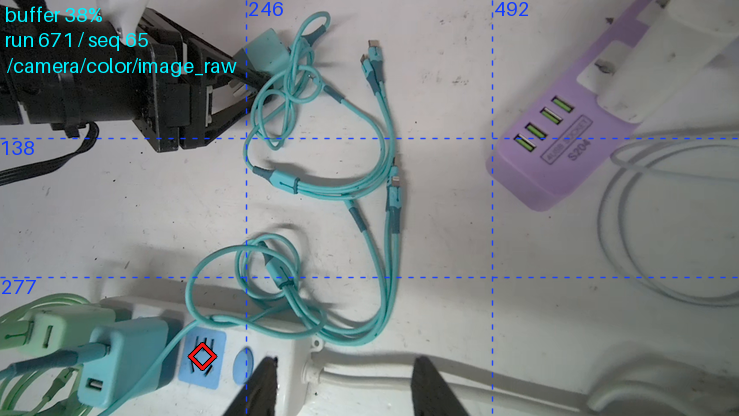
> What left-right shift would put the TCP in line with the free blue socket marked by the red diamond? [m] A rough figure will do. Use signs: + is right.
-0.10
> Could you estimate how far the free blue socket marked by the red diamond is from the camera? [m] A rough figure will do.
0.20
